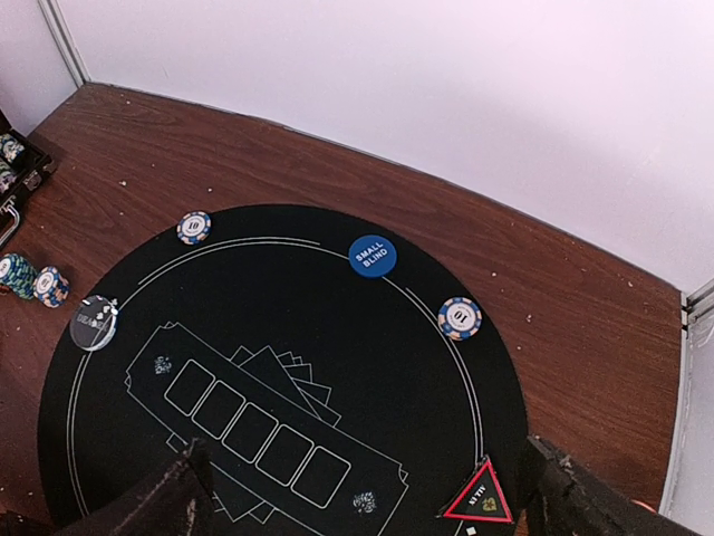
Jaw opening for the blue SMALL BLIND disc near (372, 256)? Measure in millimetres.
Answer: 48 millimetres
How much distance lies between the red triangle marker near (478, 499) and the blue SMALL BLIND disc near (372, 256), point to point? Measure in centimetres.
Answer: 25.0 centimetres
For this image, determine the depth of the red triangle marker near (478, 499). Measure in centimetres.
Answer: 25.9 centimetres
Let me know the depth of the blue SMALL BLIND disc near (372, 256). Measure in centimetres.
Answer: 38.2 centimetres
